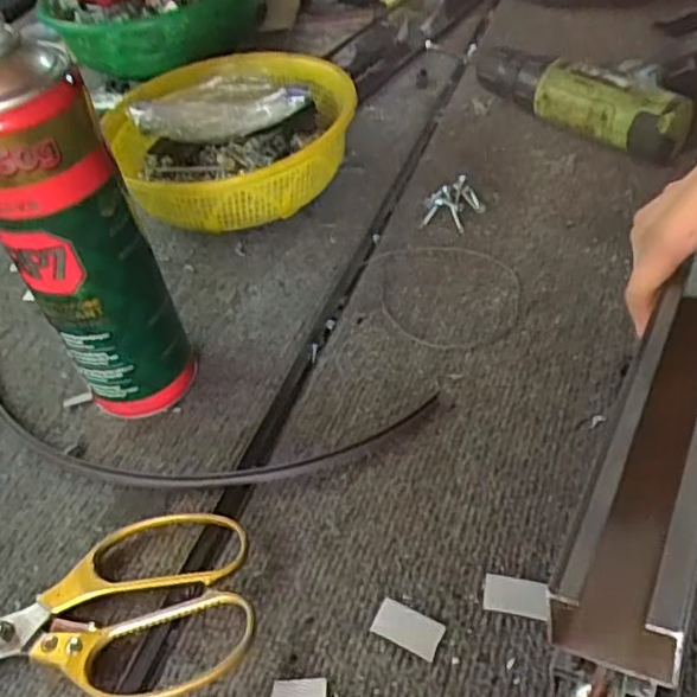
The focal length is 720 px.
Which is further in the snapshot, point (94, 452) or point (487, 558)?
point (94, 452)

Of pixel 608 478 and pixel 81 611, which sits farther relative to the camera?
pixel 81 611

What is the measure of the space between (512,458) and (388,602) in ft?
0.34

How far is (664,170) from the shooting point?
0.54 meters

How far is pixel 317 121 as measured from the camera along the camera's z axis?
23.46 inches

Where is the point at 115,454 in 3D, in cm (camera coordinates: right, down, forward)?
(-13.2, 6.0, 40.7)

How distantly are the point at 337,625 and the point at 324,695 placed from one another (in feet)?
0.10

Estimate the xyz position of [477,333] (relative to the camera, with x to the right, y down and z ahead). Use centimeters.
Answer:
(8.0, -0.9, 44.6)

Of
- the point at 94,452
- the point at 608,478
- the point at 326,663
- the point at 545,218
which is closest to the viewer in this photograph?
the point at 608,478

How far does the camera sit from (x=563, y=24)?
73.2 centimetres

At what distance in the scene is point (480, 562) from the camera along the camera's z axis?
343 mm

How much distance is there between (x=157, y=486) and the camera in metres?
0.38

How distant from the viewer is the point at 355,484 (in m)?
0.38

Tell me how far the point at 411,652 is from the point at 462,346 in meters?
0.19

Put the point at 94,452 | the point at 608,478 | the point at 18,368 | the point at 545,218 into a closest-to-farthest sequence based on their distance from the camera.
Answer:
the point at 608,478, the point at 94,452, the point at 18,368, the point at 545,218

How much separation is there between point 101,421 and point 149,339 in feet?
0.23

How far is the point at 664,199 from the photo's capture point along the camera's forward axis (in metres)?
0.32

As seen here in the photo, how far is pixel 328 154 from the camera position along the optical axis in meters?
0.52

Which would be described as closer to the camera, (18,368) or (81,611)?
(81,611)

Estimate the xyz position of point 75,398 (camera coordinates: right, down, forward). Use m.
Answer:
(-0.167, 0.031, 0.439)

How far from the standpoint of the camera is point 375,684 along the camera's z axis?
12.18 inches

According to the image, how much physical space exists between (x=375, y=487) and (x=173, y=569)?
0.356 feet

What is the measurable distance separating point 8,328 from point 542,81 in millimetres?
443
